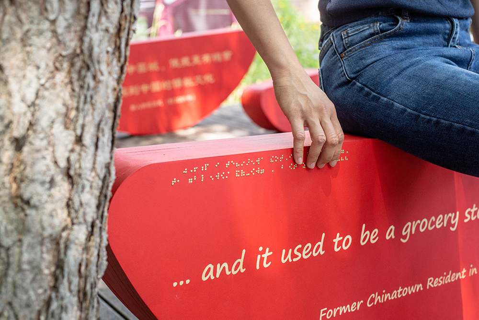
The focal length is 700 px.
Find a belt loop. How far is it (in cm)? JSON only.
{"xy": [453, 32], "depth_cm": 123.3}
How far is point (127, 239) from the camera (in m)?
1.007
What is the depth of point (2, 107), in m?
0.821
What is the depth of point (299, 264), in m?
1.142
